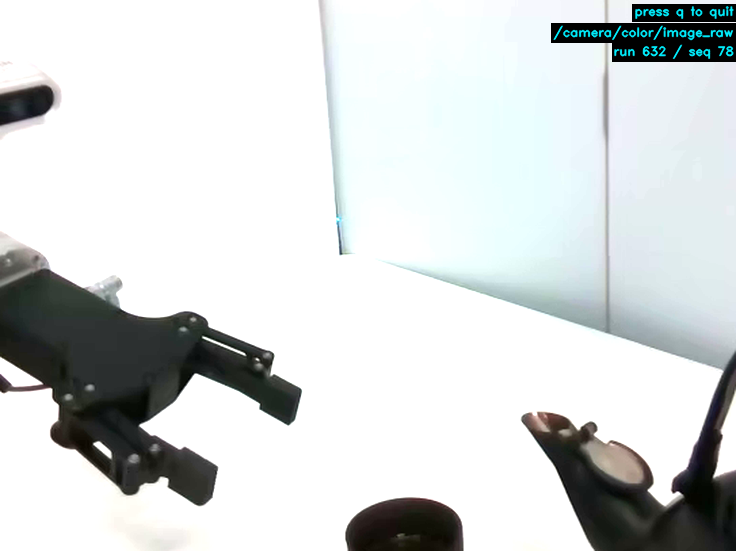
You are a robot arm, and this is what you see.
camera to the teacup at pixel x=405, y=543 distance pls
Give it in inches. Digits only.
14.7
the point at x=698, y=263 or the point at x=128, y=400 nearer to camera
point at x=128, y=400
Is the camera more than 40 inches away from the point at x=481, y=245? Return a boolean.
false
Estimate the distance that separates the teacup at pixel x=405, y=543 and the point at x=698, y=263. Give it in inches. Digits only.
13.2
